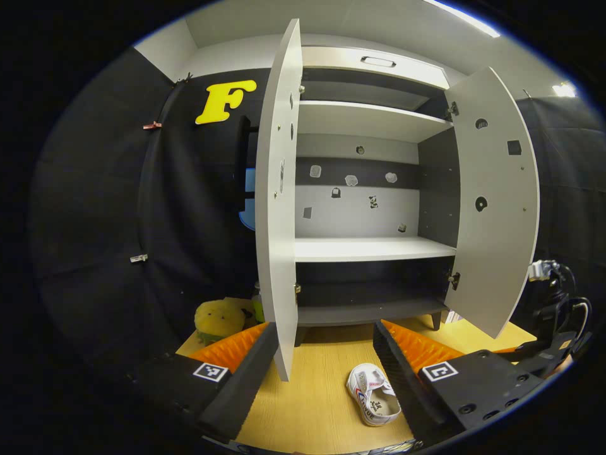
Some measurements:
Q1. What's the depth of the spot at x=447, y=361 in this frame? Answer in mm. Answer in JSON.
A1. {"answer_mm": 61}

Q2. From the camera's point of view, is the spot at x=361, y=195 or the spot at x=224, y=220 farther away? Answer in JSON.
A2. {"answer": "spot at x=224, y=220"}

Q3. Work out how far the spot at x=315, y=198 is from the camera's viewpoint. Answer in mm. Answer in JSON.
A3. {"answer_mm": 721}

